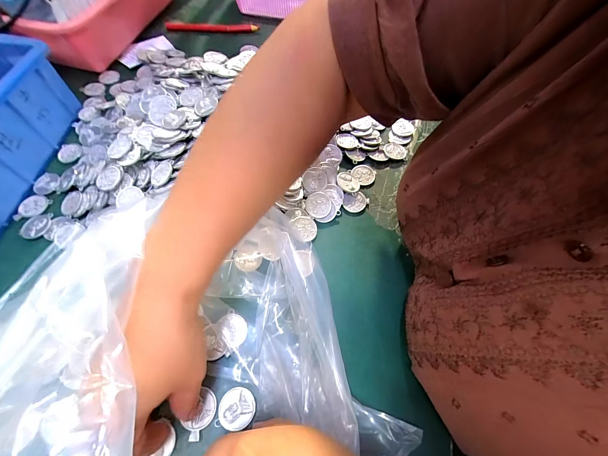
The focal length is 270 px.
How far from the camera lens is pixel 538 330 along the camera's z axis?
14.1 centimetres

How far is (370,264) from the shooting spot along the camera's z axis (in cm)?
28.0

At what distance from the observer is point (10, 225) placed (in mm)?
285

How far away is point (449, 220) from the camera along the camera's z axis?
20.4cm

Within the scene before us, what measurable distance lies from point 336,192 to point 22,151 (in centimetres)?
35.1

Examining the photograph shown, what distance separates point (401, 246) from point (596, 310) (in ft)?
0.549

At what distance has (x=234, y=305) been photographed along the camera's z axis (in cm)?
25.3

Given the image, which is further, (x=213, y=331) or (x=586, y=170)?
(x=213, y=331)

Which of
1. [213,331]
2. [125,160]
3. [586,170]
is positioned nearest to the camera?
[586,170]

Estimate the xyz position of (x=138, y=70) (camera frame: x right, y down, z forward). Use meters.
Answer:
(-0.248, -0.236, 0.399)

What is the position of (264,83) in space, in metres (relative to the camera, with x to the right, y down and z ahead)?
(-0.027, -0.097, 0.179)

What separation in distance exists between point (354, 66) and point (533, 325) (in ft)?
0.608

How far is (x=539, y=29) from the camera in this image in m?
0.138

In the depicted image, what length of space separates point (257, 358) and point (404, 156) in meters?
0.289

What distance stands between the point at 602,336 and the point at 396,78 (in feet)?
0.589

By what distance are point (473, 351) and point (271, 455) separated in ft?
0.437

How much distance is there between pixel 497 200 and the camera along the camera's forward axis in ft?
0.566

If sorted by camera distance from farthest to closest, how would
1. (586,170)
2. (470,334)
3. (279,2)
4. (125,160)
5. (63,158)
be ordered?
(279,2) > (63,158) > (125,160) > (470,334) > (586,170)

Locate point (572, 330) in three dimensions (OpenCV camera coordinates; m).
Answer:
(0.131, 0.050, 0.130)

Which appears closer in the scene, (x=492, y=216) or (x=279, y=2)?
(x=492, y=216)

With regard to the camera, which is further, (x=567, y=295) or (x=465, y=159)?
(x=465, y=159)

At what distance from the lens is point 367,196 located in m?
0.319

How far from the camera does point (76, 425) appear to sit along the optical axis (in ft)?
0.342
